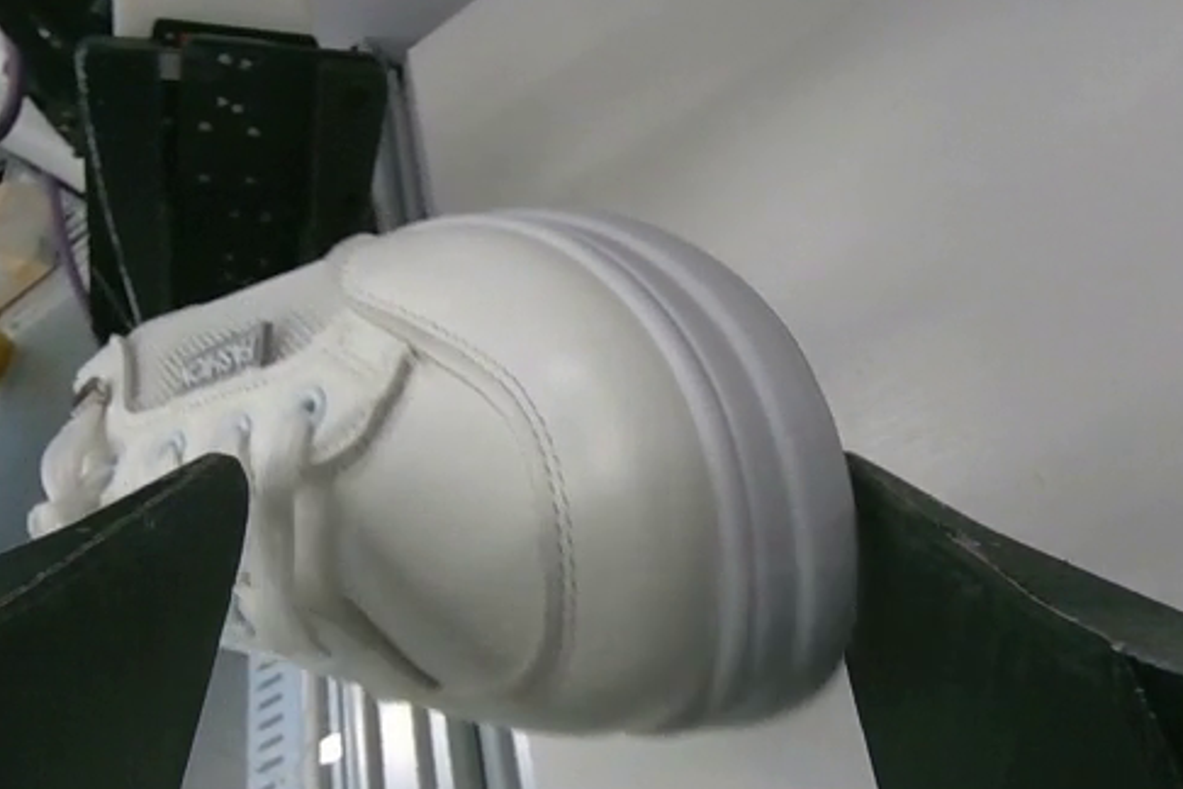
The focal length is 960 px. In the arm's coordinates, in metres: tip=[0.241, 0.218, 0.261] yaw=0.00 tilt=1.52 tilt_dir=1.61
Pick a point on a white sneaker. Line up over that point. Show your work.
White sneaker: at (534, 441)
Going straight down, the gripper lands at: (528, 475)
Error right in the image ≈ 0.012 m
Error up in the image ≈ -0.007 m, ignoring height (the point only appears above the landing spot because of the viewpoint)
Image right, in the arm's axes = (cos(yaw), sin(yaw)) = (cos(0.00), sin(0.00)) = (1.000, 0.000)
Image up, in the arm's axes = (-sin(yaw), cos(yaw)) = (0.000, 1.000)
Move = error right * image right + error up * image up = 0.012 * (1.000, 0.000) + (-0.007) * (0.000, 1.000) = (0.012, -0.007) m
Target = tip + move = (0.241, 0.218) + (0.012, -0.007) = (0.253, 0.211) m
Distance to move = sqrt(0.012^2 + (-0.007)^2) = 0.014 m
Lined up before the move (within 0.02 m)? 0.014 < 0.02, so yes
